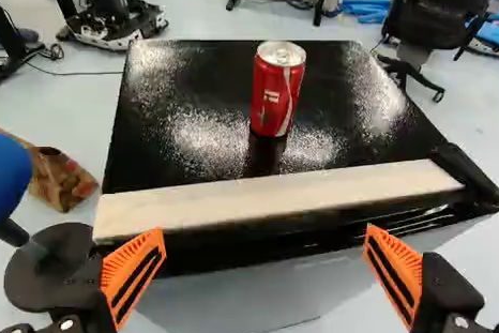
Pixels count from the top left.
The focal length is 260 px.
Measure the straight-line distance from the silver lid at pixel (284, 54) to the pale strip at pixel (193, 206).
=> approx 19.1 centimeters
